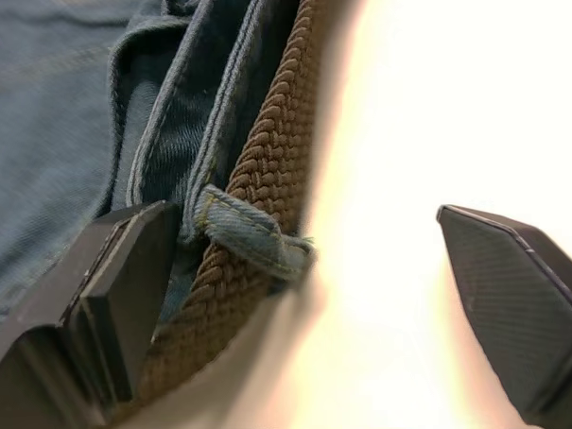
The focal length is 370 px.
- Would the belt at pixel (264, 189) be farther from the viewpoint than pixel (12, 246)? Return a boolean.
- False
